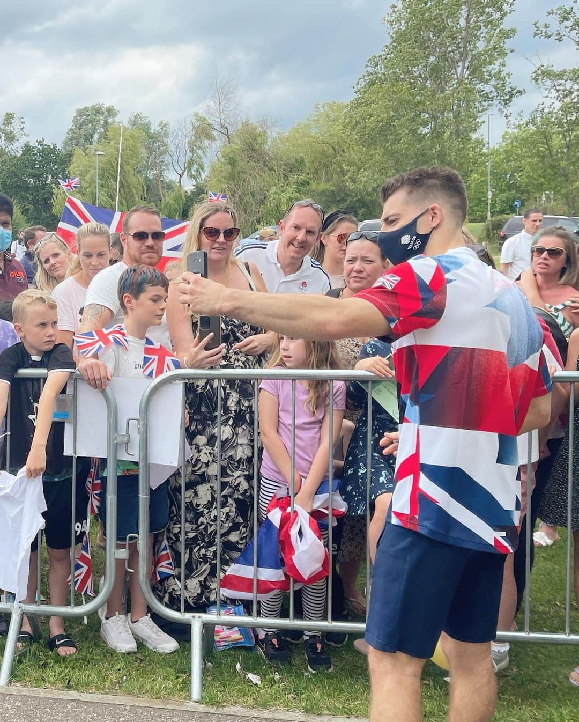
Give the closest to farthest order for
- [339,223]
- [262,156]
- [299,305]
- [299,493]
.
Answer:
[299,305] → [299,493] → [339,223] → [262,156]

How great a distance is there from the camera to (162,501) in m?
4.14

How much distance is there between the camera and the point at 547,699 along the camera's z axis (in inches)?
144

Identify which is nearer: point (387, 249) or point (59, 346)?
point (387, 249)

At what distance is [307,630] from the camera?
156 inches

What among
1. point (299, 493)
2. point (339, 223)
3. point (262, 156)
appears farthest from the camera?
point (262, 156)

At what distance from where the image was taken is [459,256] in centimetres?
248

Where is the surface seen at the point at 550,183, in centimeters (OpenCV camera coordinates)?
(1011, -687, 3031)

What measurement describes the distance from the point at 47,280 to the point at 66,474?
2812 millimetres

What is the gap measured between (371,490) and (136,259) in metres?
1.98

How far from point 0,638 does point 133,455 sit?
1239 millimetres

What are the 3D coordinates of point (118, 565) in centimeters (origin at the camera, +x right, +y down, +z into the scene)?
(-90, 107, 411)

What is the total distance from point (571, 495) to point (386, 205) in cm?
204

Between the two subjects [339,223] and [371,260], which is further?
[339,223]

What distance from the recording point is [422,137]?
33219 mm

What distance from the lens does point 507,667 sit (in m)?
3.99

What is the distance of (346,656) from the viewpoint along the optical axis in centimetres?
406

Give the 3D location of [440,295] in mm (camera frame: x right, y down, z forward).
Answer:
(461, -200, 2383)

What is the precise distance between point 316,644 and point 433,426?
198 cm

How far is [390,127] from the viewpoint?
33.8 metres

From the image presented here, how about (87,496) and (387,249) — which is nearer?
(387,249)

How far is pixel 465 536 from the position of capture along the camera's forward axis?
2.44 m

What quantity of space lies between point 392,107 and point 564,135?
8.85m
